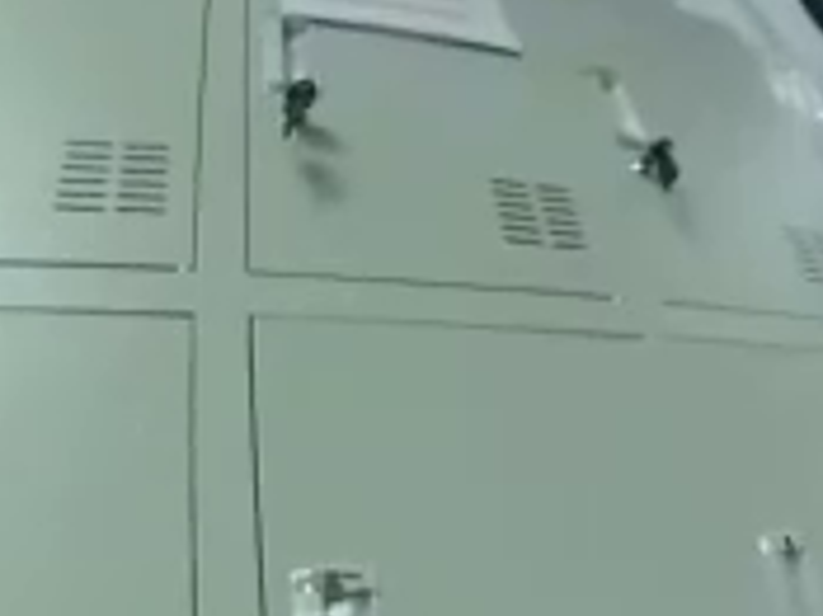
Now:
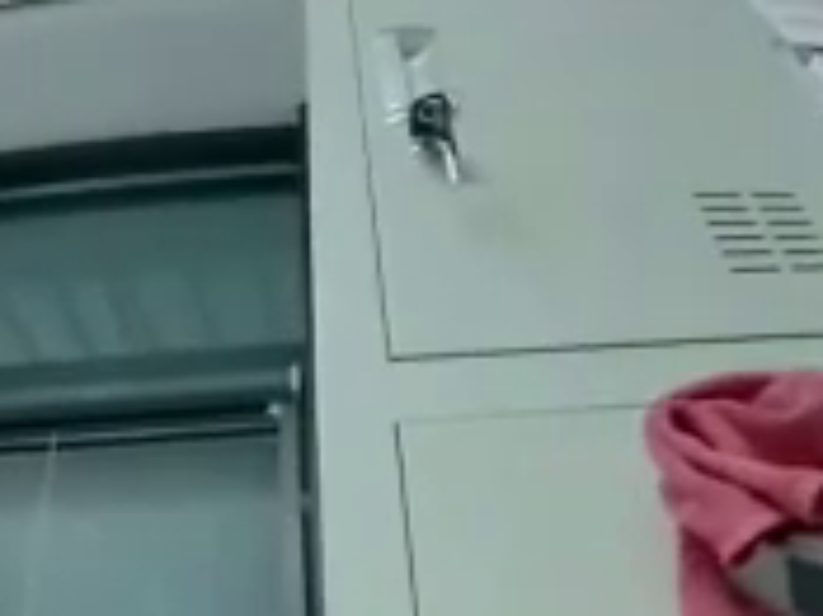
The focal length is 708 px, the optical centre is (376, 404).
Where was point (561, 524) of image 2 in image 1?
out of view
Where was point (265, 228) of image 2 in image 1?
hidden
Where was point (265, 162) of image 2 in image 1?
hidden
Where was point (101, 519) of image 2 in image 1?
out of view
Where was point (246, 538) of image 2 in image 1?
out of view
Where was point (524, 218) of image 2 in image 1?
out of view
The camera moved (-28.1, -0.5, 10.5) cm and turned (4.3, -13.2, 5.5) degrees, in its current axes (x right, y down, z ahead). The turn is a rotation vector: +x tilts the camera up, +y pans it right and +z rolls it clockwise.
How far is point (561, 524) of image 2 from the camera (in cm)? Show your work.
Same point in image 1: out of view, so can't triangulate
Depth by eye ≈ 25.9 cm
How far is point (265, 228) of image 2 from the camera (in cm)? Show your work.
Same point in image 1: hidden, so can't triangulate
Depth by eye ≈ 154.8 cm
